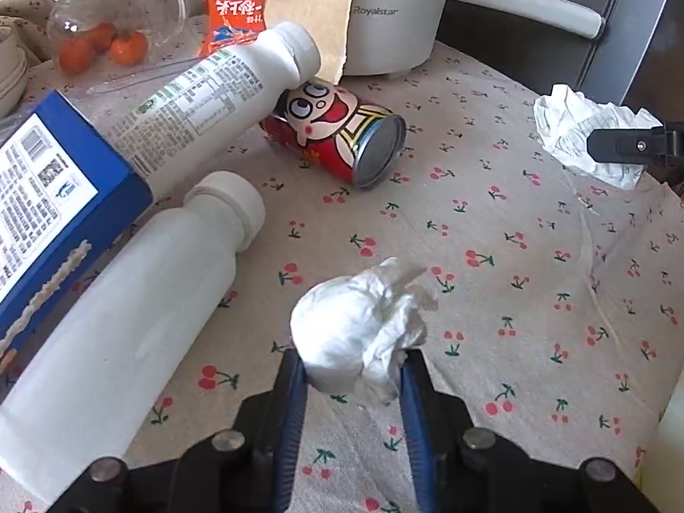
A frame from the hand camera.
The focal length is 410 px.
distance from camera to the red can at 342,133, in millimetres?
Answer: The red can at 342,133 has a depth from the camera of 219 mm.
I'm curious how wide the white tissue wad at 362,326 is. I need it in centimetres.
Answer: To fit around the white tissue wad at 362,326, the fingers should spread 3.4 cm.
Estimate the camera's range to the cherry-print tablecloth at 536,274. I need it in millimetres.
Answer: The cherry-print tablecloth at 536,274 has a depth from the camera of 221 mm.
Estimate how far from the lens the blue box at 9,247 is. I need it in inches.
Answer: The estimated depth of the blue box at 9,247 from the camera is 4.7 in.
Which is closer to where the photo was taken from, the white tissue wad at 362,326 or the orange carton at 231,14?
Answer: Of the white tissue wad at 362,326 and the orange carton at 231,14, nearest the camera position is the white tissue wad.
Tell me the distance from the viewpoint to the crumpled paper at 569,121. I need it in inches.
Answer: Relative to the camera, the crumpled paper at 569,121 sits at a depth of 8.2 in.
